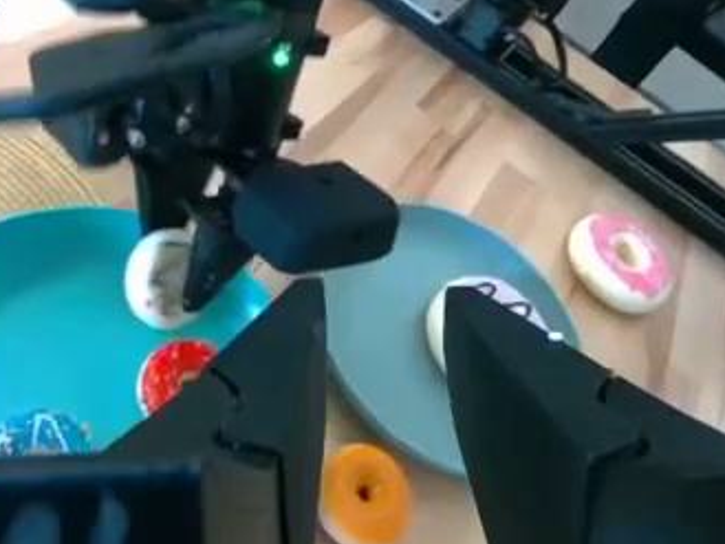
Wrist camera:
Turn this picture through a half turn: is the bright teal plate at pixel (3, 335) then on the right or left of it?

right

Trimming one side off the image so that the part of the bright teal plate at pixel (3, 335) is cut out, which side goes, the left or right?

left

